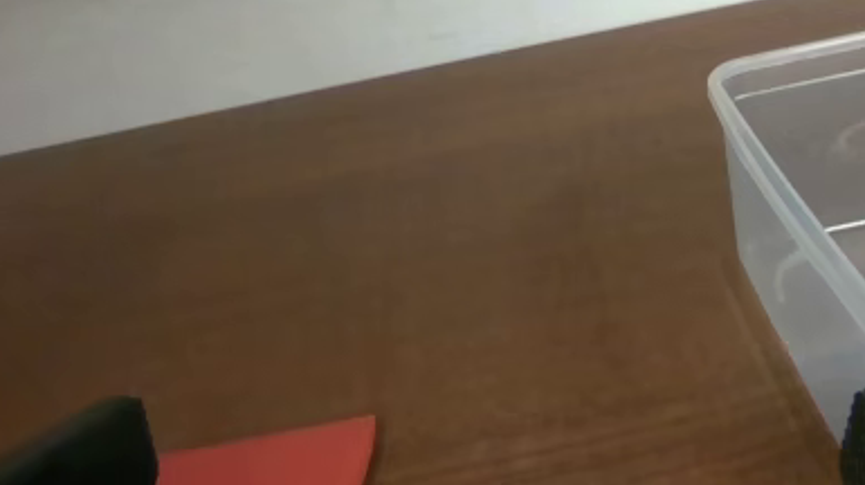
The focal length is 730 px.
Along the gripper's pointing direction, the orange scraper lies ahead of the fingertips by 13.1 cm.
I need to move sideways to line up with the orange scraper, and the move is 9.4 cm left.
In the wrist camera frame, the gripper points at the orange scraper by going down.
